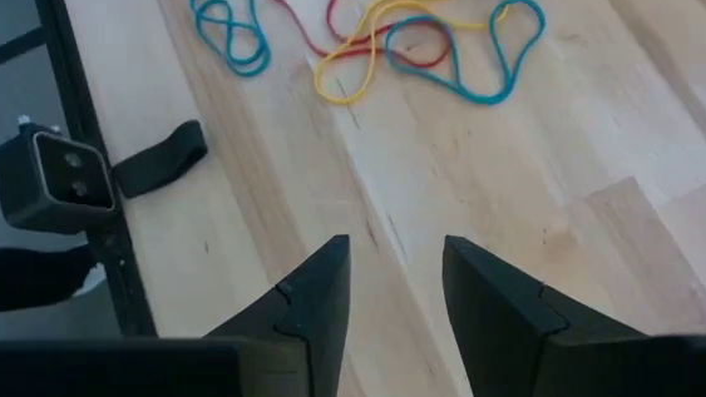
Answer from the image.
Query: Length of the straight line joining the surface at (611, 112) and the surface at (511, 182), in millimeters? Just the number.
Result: 69
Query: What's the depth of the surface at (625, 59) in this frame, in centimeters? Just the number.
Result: 22.4
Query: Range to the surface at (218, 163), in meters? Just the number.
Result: 0.249
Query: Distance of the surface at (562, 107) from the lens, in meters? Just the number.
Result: 0.224
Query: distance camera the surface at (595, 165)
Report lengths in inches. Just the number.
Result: 8.5
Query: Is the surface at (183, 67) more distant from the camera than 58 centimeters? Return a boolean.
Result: False
